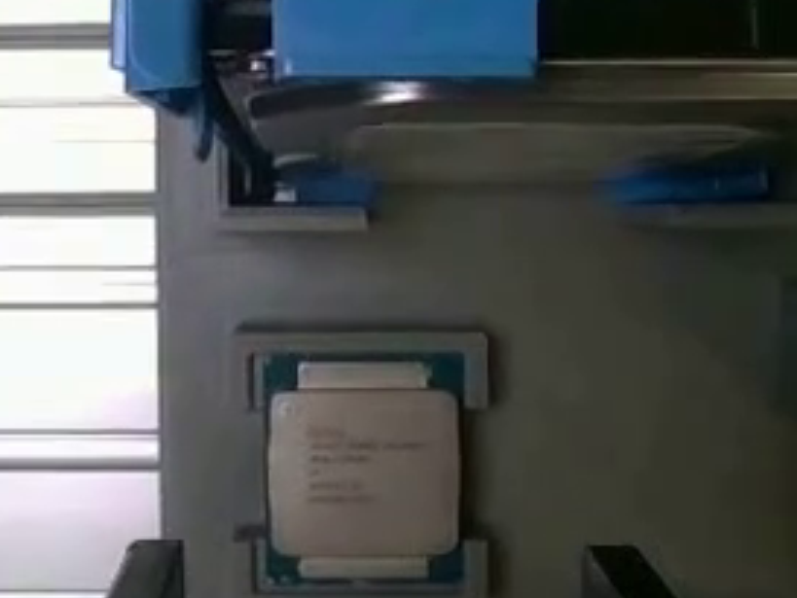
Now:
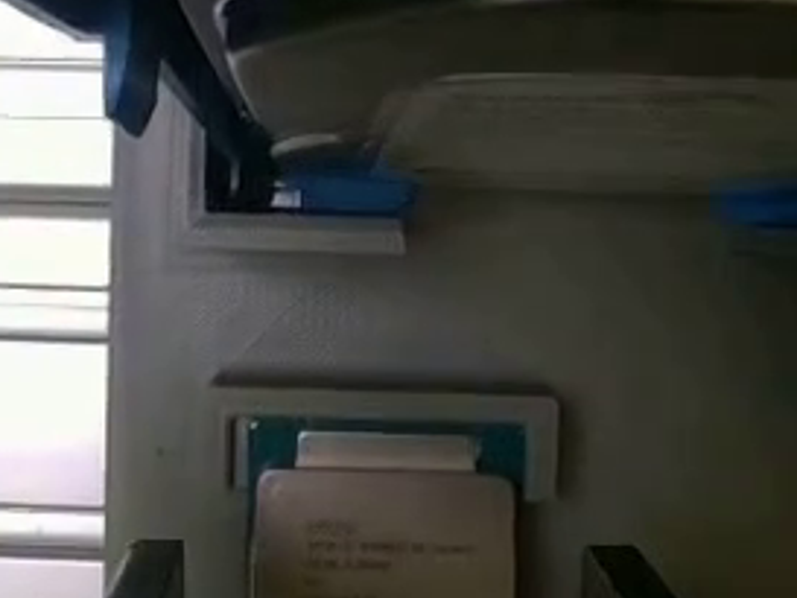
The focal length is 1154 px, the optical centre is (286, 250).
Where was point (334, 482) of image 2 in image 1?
[326, 400]
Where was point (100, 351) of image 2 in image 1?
[152, 314]
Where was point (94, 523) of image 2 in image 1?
[152, 442]
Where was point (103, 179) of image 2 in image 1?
[150, 185]
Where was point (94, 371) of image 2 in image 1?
[148, 329]
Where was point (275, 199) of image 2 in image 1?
[277, 196]
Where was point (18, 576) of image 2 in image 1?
[95, 484]
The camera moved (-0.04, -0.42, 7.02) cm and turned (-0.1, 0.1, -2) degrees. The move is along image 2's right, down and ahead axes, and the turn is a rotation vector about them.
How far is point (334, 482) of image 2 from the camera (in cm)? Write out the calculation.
In image 1: (326, 400)
Lens distortion: small
Corrected for the turn = (326, 400) rotated by (0.1, -0.1, 2) degrees = (319, 399)
Shift in y = 399 - 482 = -83 px
Pixels from centre = 399 - 250 = 149 px
Depth = (focal length × move down - pixels from centre × move ahead) / shift = (1154 × (-0.42) - 149 × 7.02) / (-83) = (-484.68 - 1045.98) / (-83) = -1530.66 / (-83) = 18.4 cm
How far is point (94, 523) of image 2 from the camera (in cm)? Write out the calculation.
In image 1: (152, 442)
Lens distortion: small
Corrected for the turn = (152, 442) rotated by (0.1, -0.1, 2) degrees = (143, 435)
Shift in y = 435 - 523 = -88 px
Pixels from centre = 435 - 250 = 185 px
Depth = (focal length × move down - pixels from centre × move ahead) / shift = (1154 × (-0.42) - 185 × 7.02) / (-88) = (-484.68 - 1298.7) / (-88) = -1783.38 / (-88) = 20.3 cm
